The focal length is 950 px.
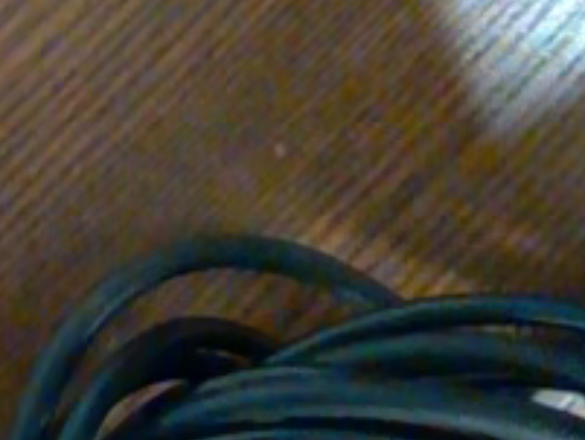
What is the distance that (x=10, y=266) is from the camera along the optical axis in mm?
106

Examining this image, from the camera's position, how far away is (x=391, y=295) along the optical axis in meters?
0.121

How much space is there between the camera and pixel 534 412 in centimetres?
9.9

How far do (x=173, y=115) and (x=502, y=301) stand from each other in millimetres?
42

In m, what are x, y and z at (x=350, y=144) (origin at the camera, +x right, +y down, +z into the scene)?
(0.006, -0.009, 0.123)

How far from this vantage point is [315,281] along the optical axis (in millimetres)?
119

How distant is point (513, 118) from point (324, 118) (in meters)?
0.026

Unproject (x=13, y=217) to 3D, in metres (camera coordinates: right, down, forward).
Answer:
(-0.032, -0.001, 0.106)

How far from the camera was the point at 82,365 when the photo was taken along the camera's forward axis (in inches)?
4.24

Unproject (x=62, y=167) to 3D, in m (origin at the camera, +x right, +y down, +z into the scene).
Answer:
(-0.027, -0.006, 0.109)

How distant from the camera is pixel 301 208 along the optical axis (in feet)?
0.395

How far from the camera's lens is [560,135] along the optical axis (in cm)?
13.5

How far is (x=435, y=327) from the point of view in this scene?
10.8cm

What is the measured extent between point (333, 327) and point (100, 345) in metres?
0.027

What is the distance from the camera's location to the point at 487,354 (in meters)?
0.104
